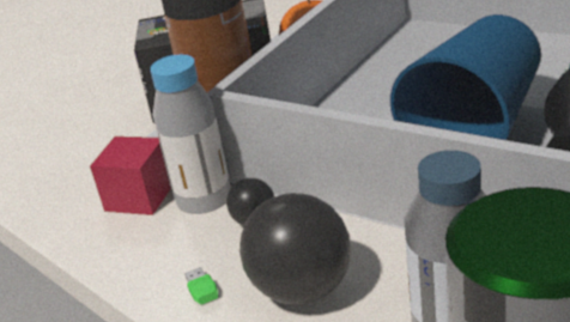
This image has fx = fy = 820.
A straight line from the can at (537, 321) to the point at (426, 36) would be 0.474 m long.
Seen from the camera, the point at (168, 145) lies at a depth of 0.569 m.
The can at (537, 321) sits 0.339 m from the camera.
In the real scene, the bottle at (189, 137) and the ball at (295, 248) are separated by 0.139 m, point to point.
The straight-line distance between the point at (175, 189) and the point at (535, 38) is 0.281 m.
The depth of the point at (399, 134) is 0.511 m.
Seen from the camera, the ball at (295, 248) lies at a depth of 0.461 m.
